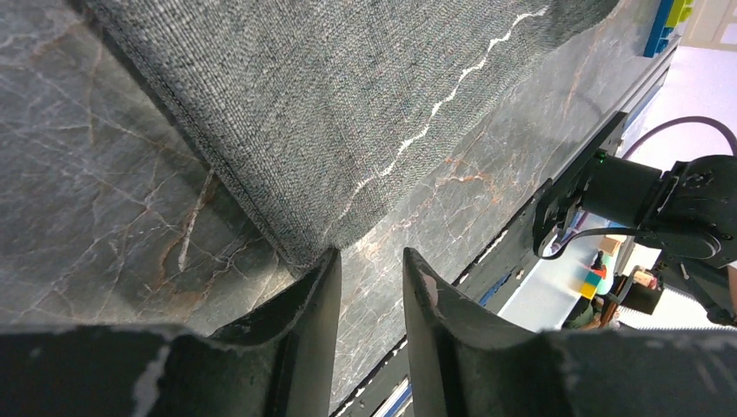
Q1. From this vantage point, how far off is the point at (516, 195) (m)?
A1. approx. 0.290 m

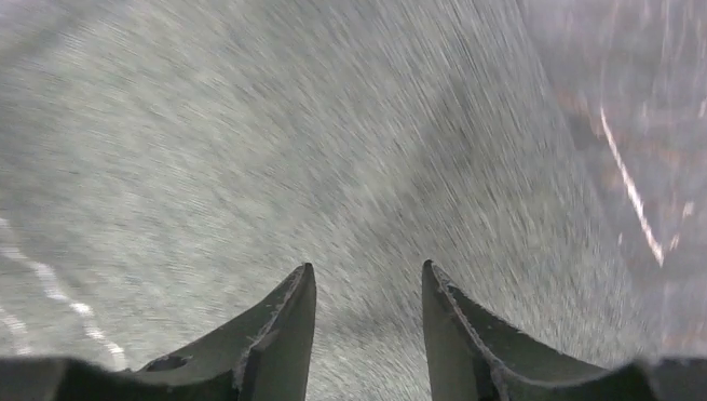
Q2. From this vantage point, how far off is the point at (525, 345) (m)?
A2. approx. 0.082 m

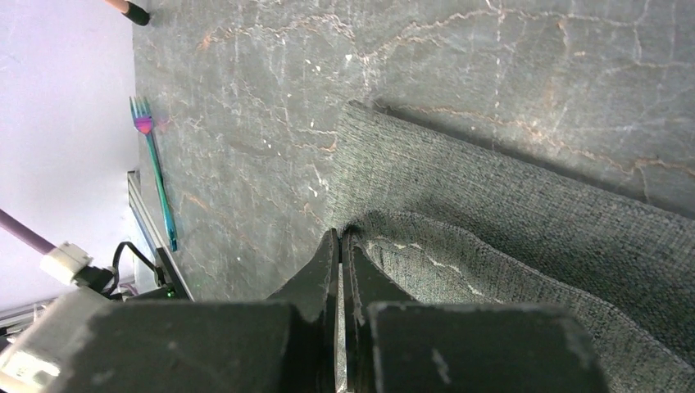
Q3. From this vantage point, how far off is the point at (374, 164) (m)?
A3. approx. 0.166 m

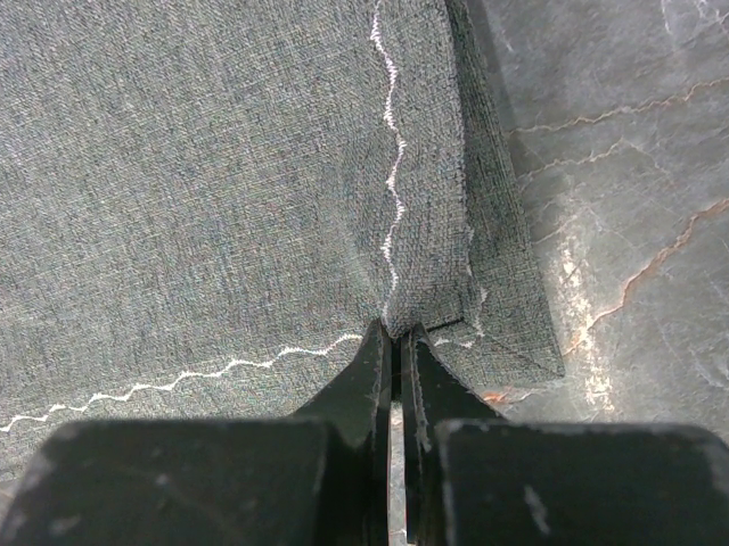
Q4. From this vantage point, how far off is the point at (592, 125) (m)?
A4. approx. 0.139 m

